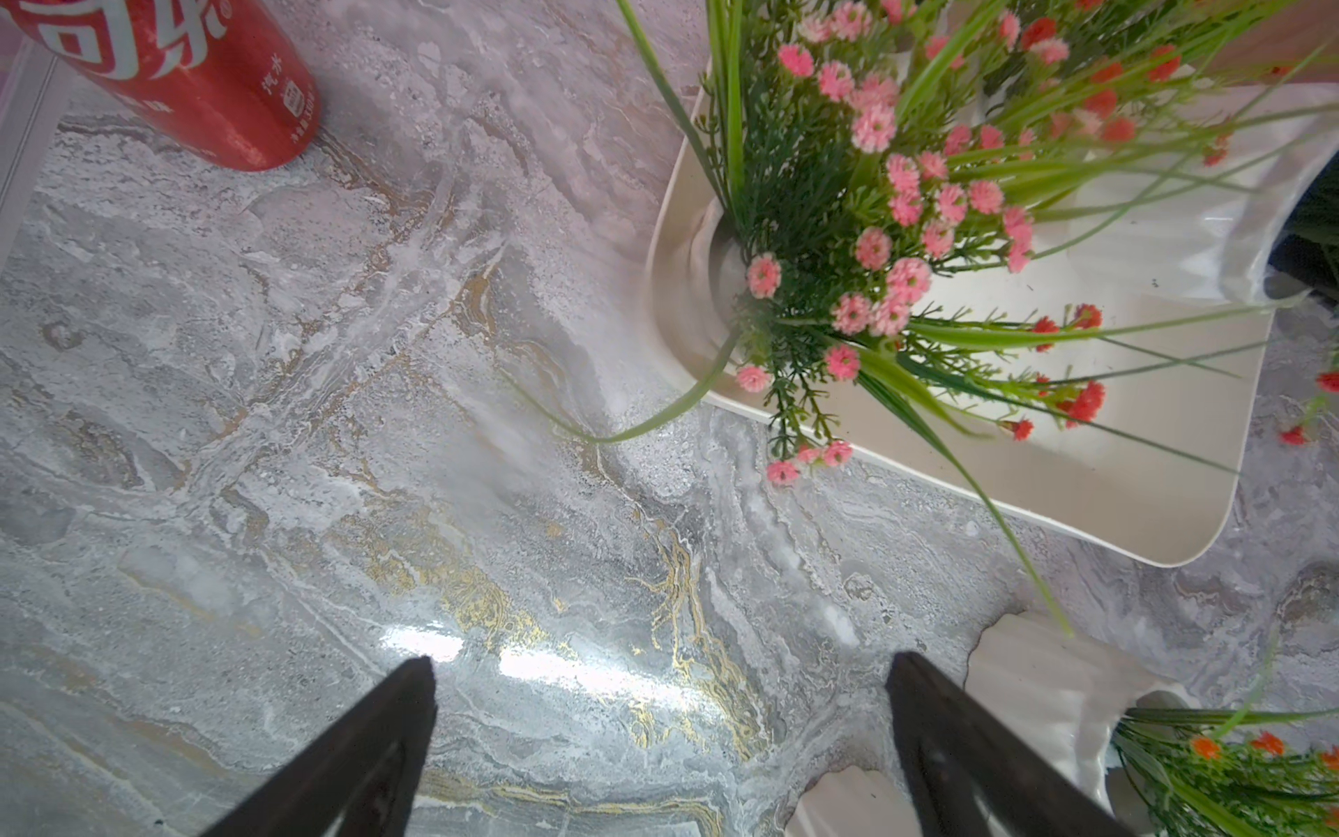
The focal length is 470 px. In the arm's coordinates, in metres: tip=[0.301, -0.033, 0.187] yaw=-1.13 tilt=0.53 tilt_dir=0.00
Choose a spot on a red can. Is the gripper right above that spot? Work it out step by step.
Red can: pixel (202, 62)
Spot straight below the gripper: (589, 508)
Error right in the image ≈ -0.139 m
Error up in the image ≈ 0.164 m
Image right, in the arm's axes = (cos(yaw), sin(yaw)) = (cos(-1.13), sin(-1.13)) = (0.427, -0.904)
Image up, in the arm's axes = (-sin(yaw), cos(yaw)) = (0.904, 0.427)
Move = error right × image right + error up × image up = -0.139 × (0.427, -0.904) + 0.164 × (0.904, 0.427) = (0.089, 0.196) m
Goal = tip + move = (0.301, -0.033) + (0.089, 0.196) = (0.390, 0.163) m
Distance to move = √(0.089² + 0.196²) = 0.215 m
Lined up (within 0.02 m)? 0.215 ≥ 0.02, so no
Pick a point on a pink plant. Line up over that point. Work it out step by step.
Pink plant: pixel (872, 245)
Spot straight below the gripper: (589, 508)
Error right in the image ≈ 0.064 m
Error up in the image ≈ 0.093 m
Image right, in the arm's axes = (cos(yaw), sin(yaw)) = (cos(-1.13), sin(-1.13)) = (0.427, -0.904)
Image up, in the arm's axes = (-sin(yaw), cos(yaw)) = (0.904, 0.427)
Move = error right × image right + error up × image up = 0.064 × (0.427, -0.904) + 0.093 × (0.904, 0.427) = (0.111, -0.018) m
Goal = tip + move = (0.301, -0.033) + (0.111, -0.018) = (0.412, -0.051) m
Distance to move = √(0.111² + (-0.018)²) = 0.112 m
Already lined up (within 0.02 m)? 0.112 ≥ 0.02, so no
